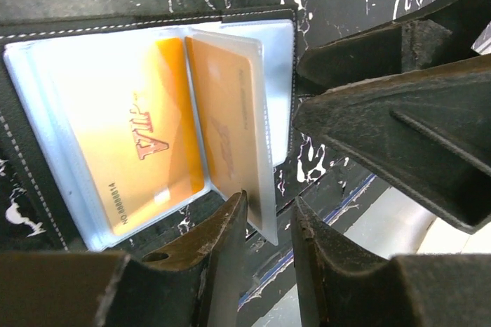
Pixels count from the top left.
Query: How wide is the gold VIP credit card at column 127, row 102 from the gripper's point of view? (Unit: centimeters)
Result: around 5 centimeters
